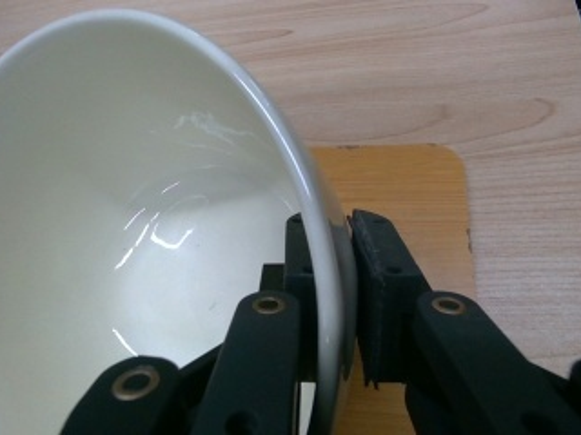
Based on this photo, what's the distance between the point at (71, 122) and the glossy cream ceramic bowl at (128, 227)? Measure in inches. Roughly 1.9 inches.
What's the depth to the point at (369, 249)? Measure in inches. Roughly 3.3 inches.
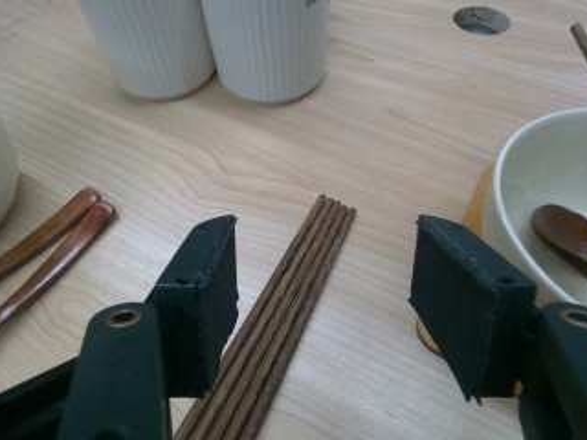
Based on this photo, what's the distance between the brown spoon at (584, 242) and the white bowl at (584, 184)? Measure in inches. Roughly 1.3 inches.
What's the depth to the brown spoon at (584, 242)? Measure in inches. Roughly 7.6 inches.
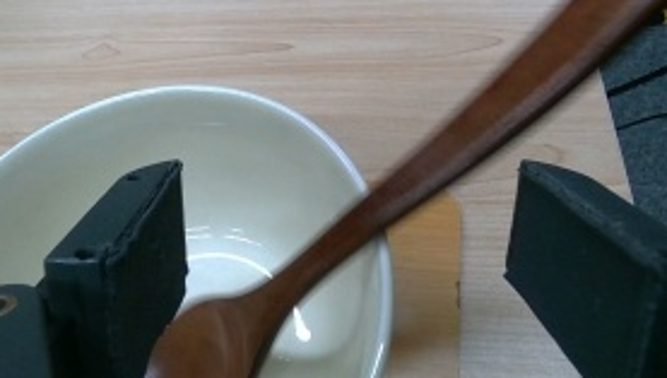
Based on this photo, what's the distance between the point at (347, 196) and the point at (473, 273)? Measure in inches. Roughly 2.9 inches.
What's the depth to the bowl at (37, 189)? Measure in inches. Roughly 5.8 inches.
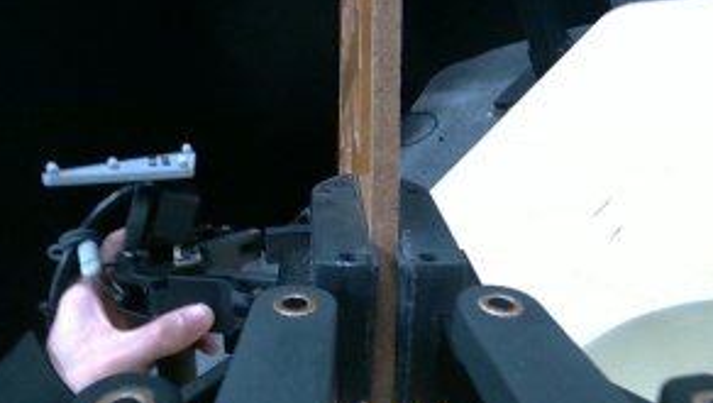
Based on this photo, what's the distance between the point at (172, 370) and the point at (531, 8)? Measure in inches. Roughly 58.9 inches.
What's the depth to the point at (418, 145)? Measure in inches. Roughly 65.4 inches.
